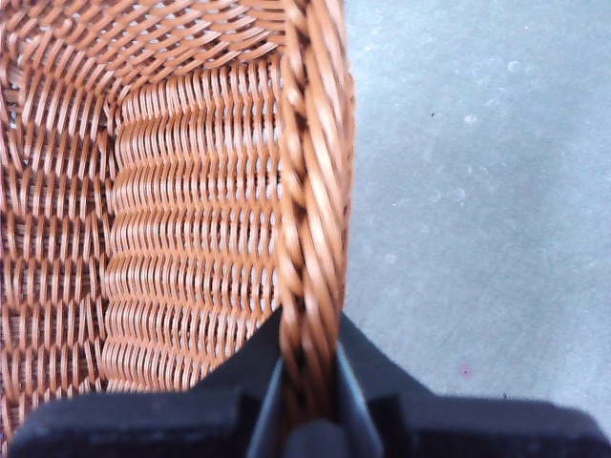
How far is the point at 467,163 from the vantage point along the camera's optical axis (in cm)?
45.7

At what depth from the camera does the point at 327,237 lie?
9.5cm

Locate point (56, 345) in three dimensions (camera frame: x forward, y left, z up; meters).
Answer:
(0.244, 0.145, -0.067)

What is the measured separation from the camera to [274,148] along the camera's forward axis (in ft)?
0.661

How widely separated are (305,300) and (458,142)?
1.371 ft

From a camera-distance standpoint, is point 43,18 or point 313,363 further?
point 43,18

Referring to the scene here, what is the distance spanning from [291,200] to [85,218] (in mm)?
203

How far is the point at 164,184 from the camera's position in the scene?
0.237 metres

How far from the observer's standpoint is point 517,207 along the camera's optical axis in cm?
43.5

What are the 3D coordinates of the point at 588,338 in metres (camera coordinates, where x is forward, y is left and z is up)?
(0.388, -0.247, -0.100)

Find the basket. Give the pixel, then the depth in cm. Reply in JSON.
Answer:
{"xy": [311, 191], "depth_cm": 9.7}

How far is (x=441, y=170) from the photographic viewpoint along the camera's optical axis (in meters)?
0.459

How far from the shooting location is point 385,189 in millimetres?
460

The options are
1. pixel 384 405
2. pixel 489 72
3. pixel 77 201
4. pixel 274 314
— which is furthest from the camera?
pixel 489 72

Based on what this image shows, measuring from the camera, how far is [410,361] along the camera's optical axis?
402 millimetres

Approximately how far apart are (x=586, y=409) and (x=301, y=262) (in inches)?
15.44

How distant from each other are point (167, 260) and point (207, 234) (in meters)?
0.031

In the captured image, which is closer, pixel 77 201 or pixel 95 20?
pixel 95 20
